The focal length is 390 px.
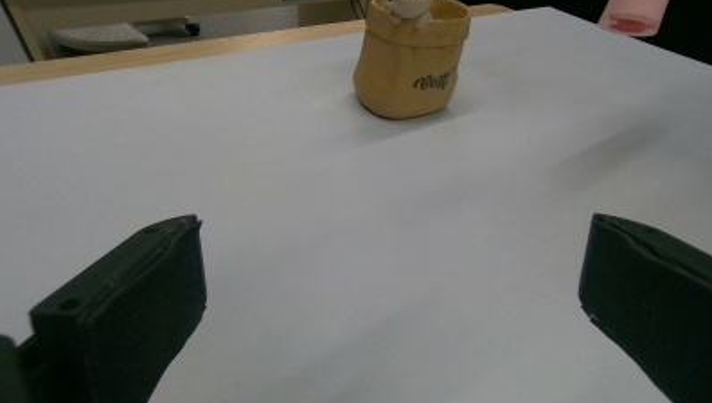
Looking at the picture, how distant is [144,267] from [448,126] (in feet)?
0.935

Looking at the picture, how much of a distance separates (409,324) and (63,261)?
170mm

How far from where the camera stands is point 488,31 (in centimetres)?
50.5

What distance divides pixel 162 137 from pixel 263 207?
0.104m

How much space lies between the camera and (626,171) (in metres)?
0.291

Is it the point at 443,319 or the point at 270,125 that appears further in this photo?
the point at 270,125

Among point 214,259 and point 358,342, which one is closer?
point 358,342

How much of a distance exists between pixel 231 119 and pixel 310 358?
0.659 feet

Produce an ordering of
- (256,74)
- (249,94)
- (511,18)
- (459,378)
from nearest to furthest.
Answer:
(459,378), (249,94), (256,74), (511,18)

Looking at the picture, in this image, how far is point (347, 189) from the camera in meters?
0.248

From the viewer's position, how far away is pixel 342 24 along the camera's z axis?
53.7 centimetres

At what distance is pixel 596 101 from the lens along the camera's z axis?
378 mm

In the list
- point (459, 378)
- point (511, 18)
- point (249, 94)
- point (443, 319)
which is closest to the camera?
point (459, 378)

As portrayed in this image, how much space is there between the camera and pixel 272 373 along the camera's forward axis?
0.516 ft

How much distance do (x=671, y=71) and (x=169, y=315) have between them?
0.583 metres

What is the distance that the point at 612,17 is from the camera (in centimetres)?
23.6

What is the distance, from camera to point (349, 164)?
0.268 m

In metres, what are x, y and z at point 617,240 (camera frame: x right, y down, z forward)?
(0.053, 0.008, 0.079)

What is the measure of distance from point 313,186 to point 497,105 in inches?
7.95

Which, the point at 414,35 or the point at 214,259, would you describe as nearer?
the point at 214,259

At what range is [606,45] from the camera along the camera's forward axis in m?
0.503

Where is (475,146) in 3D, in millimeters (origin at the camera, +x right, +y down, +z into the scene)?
(91, -42, 300)

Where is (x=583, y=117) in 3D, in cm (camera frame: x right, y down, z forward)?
(20.3, -7.5, 35.0)
